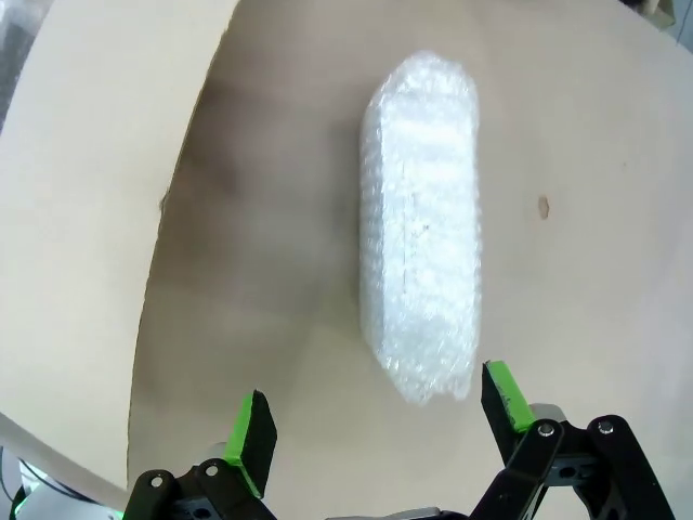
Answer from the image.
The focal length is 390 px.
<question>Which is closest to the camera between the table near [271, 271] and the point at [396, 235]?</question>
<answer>point at [396, 235]</answer>
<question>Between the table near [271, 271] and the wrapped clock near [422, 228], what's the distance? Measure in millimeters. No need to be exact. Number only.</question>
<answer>117</answer>
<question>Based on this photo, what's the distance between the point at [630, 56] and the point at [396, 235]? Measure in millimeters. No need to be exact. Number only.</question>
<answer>303</answer>
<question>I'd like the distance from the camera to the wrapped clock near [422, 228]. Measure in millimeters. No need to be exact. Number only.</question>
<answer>180</answer>
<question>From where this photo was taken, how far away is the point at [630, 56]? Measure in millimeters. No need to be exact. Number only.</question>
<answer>252</answer>
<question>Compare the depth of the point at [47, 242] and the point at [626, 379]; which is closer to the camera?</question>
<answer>point at [47, 242]</answer>
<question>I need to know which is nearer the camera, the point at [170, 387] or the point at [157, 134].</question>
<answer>point at [157, 134]</answer>
